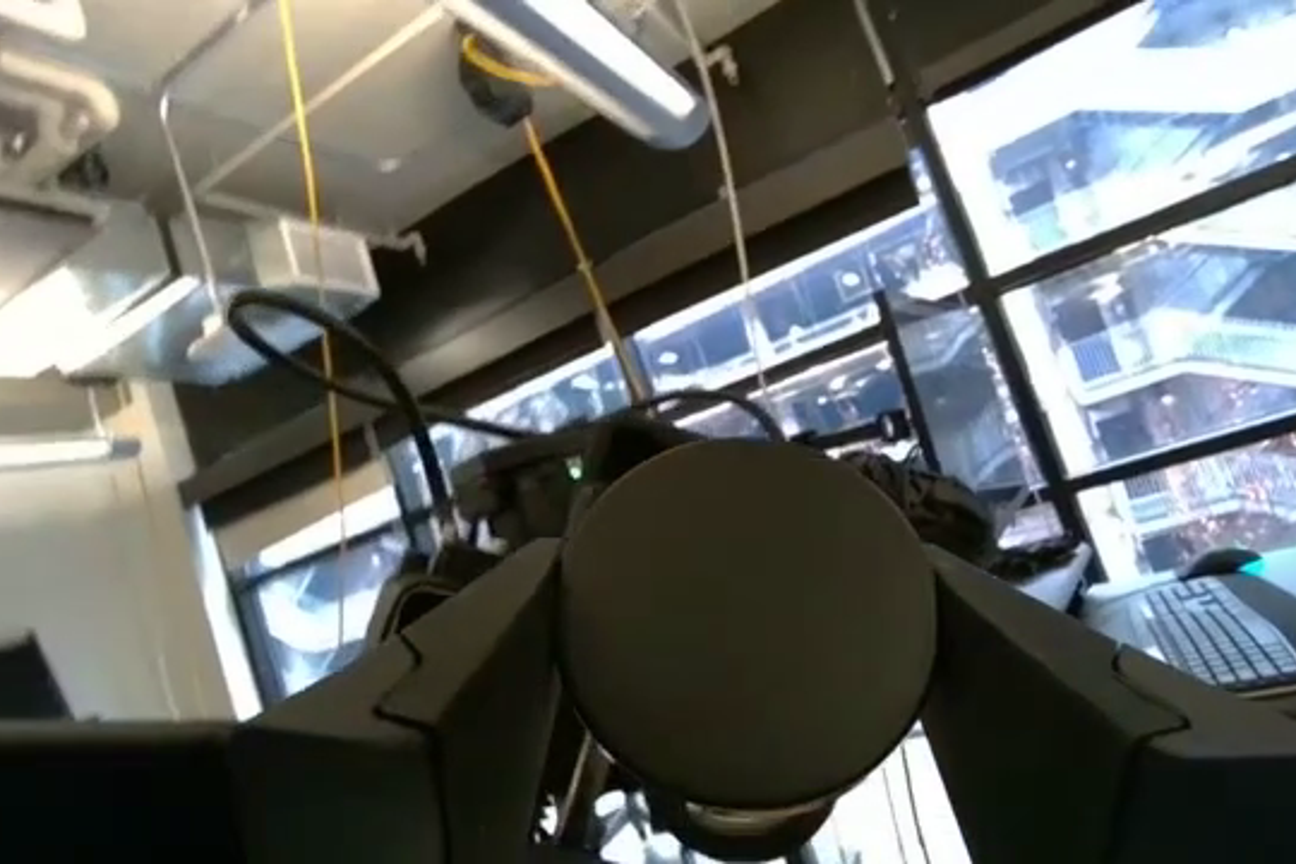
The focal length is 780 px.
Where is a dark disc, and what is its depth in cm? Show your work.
Pixel: (750, 572)
Edges: (558, 625), (934, 625)
Size in pixels = 934 − 558 = 376 px
Real size ≈ 4.4 cm
Distance from the camera = focal length × real size / size in pixels = 780 × 4.4 / 376 = 9.1 cm
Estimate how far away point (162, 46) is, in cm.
241.0
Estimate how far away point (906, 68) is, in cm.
307.3
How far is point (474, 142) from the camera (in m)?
3.397
